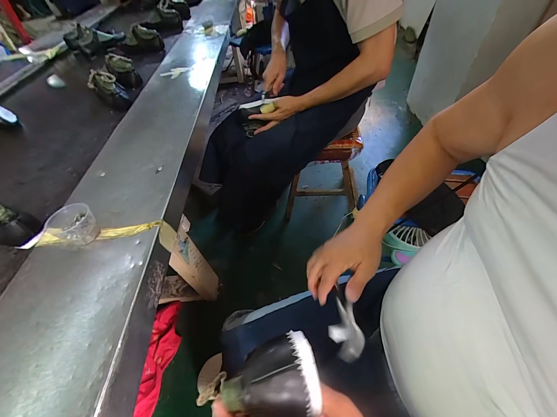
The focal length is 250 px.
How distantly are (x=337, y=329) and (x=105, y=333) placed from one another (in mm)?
325

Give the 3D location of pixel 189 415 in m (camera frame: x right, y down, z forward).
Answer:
(-0.291, 0.675, 0.800)

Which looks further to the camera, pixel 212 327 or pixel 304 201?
pixel 304 201

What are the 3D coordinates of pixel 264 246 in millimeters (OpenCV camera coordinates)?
(-70, 186, 1201)

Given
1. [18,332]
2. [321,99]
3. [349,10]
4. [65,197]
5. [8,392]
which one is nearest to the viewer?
[8,392]

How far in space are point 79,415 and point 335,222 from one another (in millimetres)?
1114

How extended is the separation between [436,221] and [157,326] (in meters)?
1.023

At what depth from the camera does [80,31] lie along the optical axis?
4.239ft

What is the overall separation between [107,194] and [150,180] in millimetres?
88

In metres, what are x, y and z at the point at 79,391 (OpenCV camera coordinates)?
(-0.236, 0.217, 0.291)

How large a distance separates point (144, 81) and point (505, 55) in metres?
1.641

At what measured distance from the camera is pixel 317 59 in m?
0.989

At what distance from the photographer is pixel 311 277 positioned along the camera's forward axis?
41.5 centimetres

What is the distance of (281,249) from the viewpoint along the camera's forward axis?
1164 mm

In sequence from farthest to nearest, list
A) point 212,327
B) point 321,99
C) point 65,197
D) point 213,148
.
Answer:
point 212,327
point 213,148
point 321,99
point 65,197

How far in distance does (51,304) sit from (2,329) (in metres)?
0.060

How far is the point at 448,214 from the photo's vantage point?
61.9cm

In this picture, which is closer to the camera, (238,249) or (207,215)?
(238,249)

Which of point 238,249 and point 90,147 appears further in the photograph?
point 238,249

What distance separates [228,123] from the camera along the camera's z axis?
2.773 ft

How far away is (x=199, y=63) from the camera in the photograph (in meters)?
0.908

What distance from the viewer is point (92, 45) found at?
1.176 meters

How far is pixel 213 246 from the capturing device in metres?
1.213
